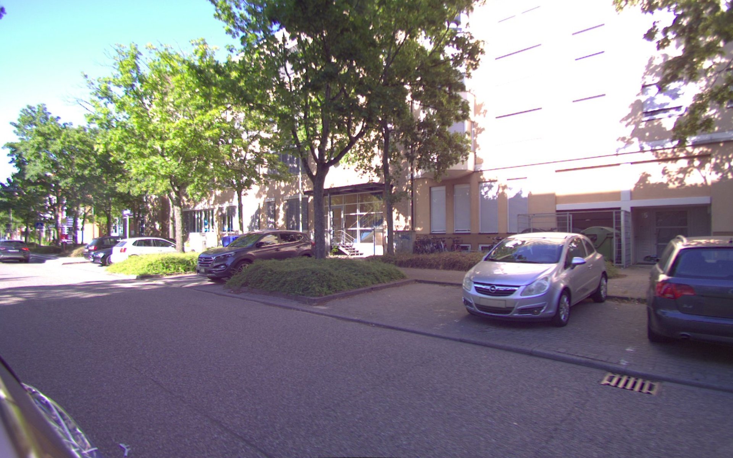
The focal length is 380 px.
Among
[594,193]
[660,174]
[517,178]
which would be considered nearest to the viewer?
[660,174]

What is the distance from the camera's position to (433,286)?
35.1ft

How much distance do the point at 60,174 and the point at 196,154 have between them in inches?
888

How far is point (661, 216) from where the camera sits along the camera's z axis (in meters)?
15.4

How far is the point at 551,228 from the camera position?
15.0 metres

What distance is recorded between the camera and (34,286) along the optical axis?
12576 millimetres

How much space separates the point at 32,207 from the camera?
42.6m

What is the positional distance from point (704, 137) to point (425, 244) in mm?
10920

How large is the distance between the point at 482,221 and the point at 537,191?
2.84 meters

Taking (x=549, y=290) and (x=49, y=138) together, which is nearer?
(x=549, y=290)

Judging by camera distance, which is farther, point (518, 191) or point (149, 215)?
point (149, 215)

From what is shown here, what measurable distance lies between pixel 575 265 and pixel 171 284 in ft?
39.1

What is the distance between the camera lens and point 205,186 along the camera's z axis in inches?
1010

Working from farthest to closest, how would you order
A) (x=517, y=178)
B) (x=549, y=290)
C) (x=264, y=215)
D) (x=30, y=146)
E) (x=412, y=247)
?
1. (x=30, y=146)
2. (x=264, y=215)
3. (x=412, y=247)
4. (x=517, y=178)
5. (x=549, y=290)

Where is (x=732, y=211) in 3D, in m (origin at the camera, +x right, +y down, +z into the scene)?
(12.31, -0.52, 12.60)

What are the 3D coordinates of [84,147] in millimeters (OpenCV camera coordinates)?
(-22507, -6343, 31086)

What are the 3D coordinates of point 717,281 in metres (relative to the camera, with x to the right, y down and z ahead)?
(4.02, 0.60, 4.30)

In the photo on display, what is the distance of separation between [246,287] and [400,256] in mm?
9985

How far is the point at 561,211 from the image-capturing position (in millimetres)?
16276

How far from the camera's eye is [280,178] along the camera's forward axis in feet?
80.1

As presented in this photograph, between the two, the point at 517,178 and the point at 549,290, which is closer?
the point at 549,290

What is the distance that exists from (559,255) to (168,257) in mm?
14663

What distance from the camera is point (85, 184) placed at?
2983cm
